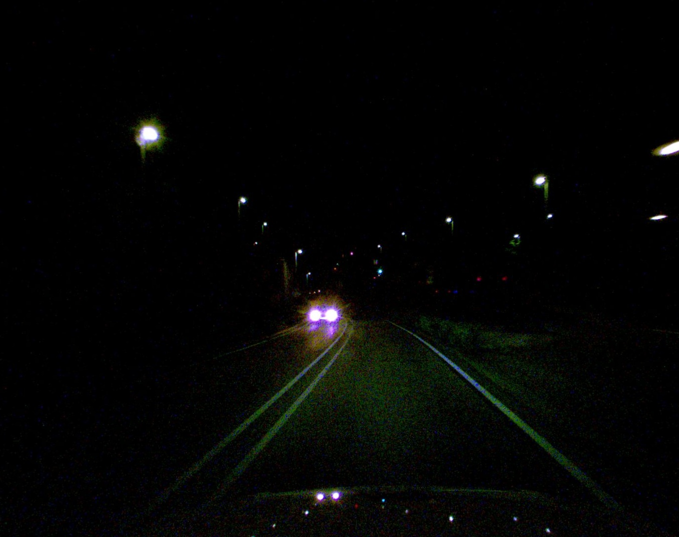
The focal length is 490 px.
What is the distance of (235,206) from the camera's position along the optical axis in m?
50.9

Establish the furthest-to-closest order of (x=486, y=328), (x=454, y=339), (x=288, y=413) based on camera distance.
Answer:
(x=454, y=339)
(x=486, y=328)
(x=288, y=413)

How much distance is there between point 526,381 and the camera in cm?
781

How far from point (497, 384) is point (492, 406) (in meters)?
1.90

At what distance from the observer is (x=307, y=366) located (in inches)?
464

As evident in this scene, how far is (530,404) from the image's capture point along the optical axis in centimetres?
667

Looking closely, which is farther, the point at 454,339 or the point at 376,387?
the point at 454,339

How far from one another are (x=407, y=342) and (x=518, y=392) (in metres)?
11.2

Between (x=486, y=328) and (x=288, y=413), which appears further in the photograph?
(x=486, y=328)

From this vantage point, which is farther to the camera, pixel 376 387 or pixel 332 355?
pixel 332 355

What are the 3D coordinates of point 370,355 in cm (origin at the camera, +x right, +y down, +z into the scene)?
(89, 248, 1384)

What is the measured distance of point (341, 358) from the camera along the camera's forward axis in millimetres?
13353

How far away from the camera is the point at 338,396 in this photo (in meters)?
7.95

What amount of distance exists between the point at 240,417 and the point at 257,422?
47 centimetres

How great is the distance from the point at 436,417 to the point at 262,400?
9.72 feet

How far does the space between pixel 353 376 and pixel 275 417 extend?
355 cm

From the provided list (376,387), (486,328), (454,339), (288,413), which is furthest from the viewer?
(454,339)

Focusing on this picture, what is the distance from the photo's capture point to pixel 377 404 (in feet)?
23.5

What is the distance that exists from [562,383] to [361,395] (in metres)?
3.26

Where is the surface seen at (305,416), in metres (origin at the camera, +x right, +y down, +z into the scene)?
(-0.47, 1.99, 6.58)

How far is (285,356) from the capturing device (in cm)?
1440

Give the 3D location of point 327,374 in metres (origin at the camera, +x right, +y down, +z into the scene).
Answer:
(-0.27, 2.26, 10.48)

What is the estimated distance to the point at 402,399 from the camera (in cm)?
747
